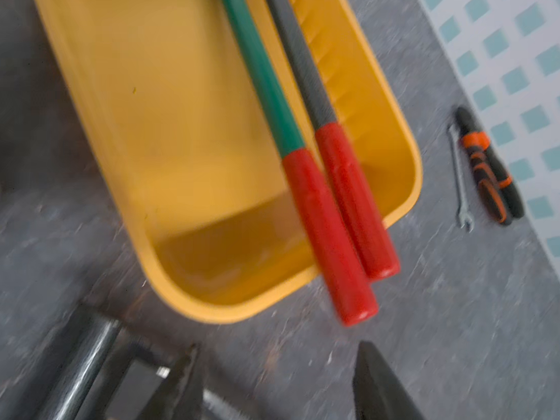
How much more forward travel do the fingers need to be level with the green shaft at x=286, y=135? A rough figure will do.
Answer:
17 cm.
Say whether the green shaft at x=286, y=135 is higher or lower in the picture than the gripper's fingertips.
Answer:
Higher.
